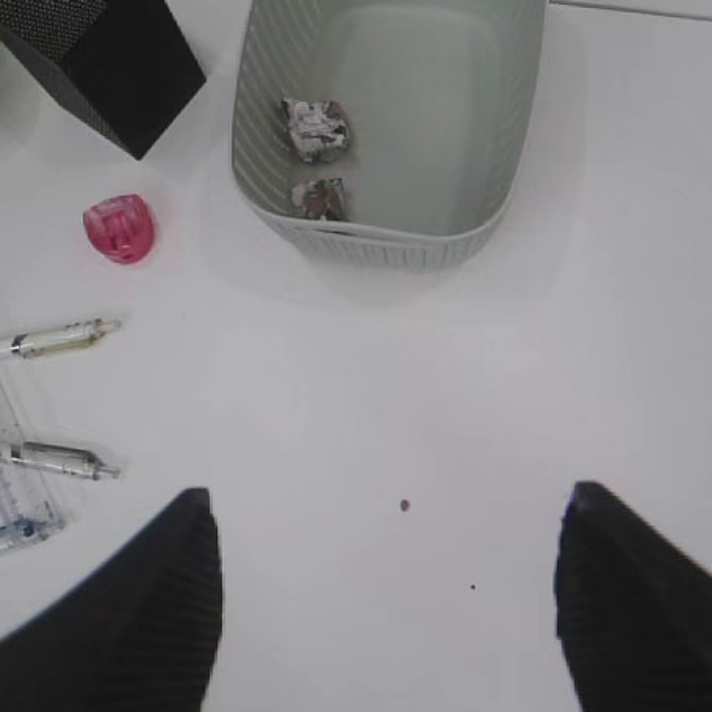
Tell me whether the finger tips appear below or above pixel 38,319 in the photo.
below
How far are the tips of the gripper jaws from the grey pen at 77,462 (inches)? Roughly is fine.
about 15 inches
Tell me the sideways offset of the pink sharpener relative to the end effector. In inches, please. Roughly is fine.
left by 6 inches
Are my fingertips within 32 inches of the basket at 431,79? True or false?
true
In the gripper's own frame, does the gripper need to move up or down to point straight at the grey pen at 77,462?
down
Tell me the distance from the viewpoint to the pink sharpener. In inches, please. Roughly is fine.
about 19 inches
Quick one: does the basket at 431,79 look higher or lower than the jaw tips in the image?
higher
